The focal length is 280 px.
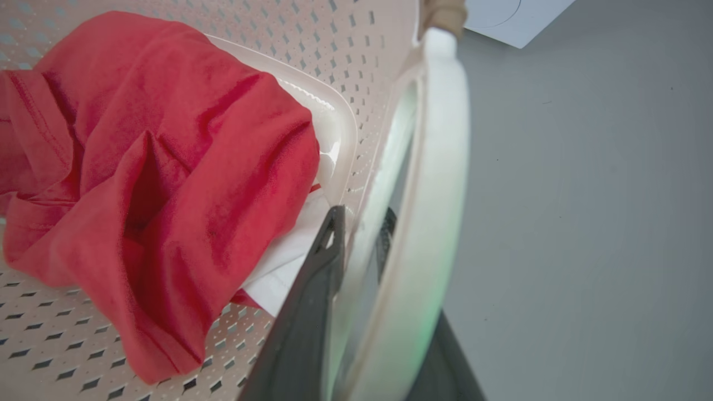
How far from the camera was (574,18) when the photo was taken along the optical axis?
495 mm

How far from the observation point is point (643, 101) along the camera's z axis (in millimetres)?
483

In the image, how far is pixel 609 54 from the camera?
0.49 m

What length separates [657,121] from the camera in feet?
1.57

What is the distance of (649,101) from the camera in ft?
1.59

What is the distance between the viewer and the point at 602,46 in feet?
1.61

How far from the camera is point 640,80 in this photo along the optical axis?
48.8 cm
